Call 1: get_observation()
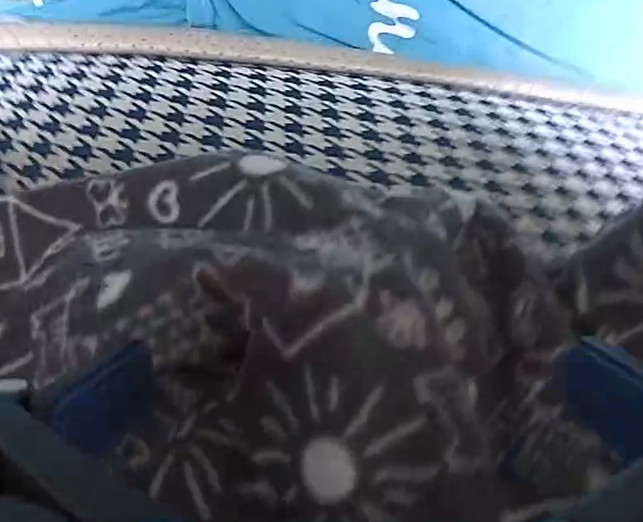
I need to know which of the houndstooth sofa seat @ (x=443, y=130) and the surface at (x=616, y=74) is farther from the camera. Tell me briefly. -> The surface at (x=616, y=74) is the farther one.
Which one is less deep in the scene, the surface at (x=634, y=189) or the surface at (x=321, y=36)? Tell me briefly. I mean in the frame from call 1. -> Pretty sure it's the surface at (x=634, y=189).
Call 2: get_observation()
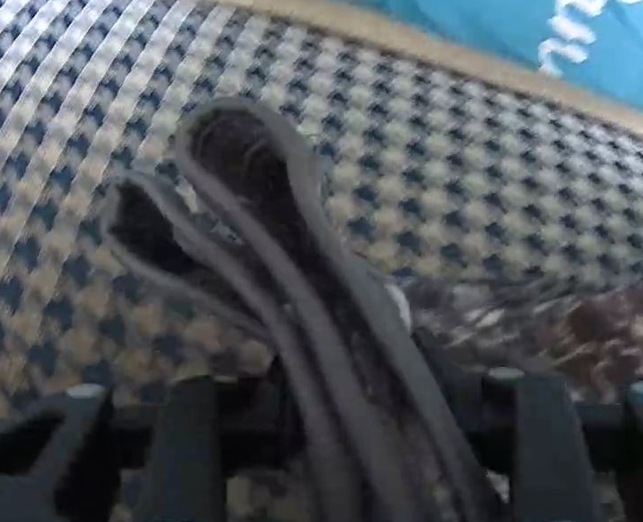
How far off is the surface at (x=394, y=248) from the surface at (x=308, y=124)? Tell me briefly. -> Roughly 3.4 in in a straight line.
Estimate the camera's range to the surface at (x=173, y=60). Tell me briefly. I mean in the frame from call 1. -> That's 17.7 in.
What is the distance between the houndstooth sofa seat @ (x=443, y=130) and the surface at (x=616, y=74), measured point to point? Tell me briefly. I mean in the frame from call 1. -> It comes to 8.8 in.
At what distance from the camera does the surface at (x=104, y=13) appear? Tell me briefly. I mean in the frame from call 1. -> 17.7 in, roughly.
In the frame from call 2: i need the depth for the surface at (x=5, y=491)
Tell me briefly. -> Roughly 2.7 in.
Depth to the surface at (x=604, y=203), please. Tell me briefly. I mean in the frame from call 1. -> Somewhere near 15.6 in.
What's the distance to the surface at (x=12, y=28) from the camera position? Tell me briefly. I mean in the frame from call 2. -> Somewhere near 13.5 in.
